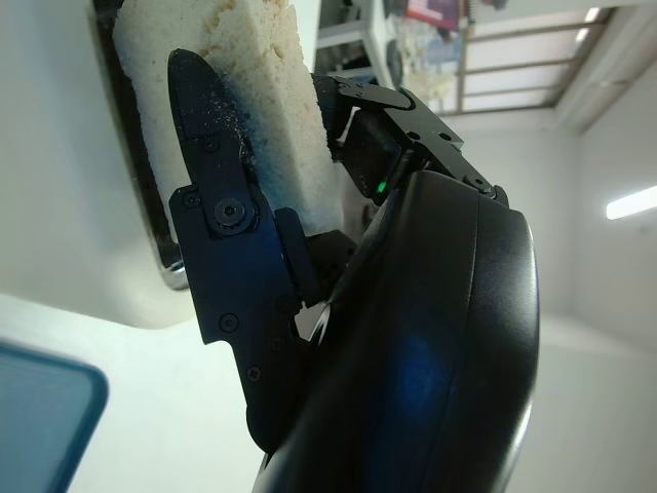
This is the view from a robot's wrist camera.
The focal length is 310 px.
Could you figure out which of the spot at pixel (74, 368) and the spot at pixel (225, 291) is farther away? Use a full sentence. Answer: Between the spot at pixel (225, 291) and the spot at pixel (74, 368), the one that lies farther from the camera is the spot at pixel (74, 368).
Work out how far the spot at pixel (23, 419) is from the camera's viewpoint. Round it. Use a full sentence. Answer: The estimated depth of the spot at pixel (23, 419) from the camera is 22 cm.
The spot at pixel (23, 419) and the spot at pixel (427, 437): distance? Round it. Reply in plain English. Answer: Straight-line distance, the spot at pixel (23, 419) to the spot at pixel (427, 437): 31 cm.
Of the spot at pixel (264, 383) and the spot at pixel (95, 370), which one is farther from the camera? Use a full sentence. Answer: Comparing the spot at pixel (95, 370) with the spot at pixel (264, 383), the object at greater depth is the spot at pixel (95, 370).
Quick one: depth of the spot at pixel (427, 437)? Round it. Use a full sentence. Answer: The camera is separated from the spot at pixel (427, 437) by 5 cm.
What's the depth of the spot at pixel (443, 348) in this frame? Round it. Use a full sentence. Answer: From the viewpoint of this photo, the spot at pixel (443, 348) is 6 cm away.
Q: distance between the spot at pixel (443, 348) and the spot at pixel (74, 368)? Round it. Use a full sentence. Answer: The distance separating the spot at pixel (443, 348) and the spot at pixel (74, 368) is roughly 31 cm.
